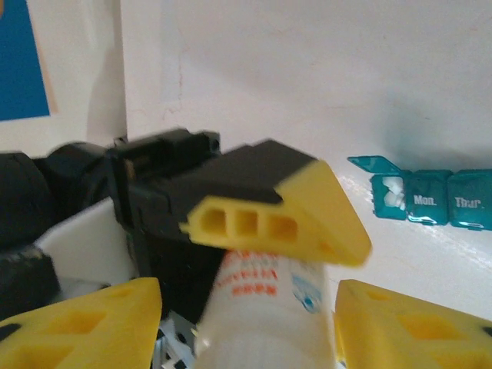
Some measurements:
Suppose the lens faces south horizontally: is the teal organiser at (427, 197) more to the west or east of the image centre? west
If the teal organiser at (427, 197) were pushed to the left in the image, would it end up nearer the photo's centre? yes
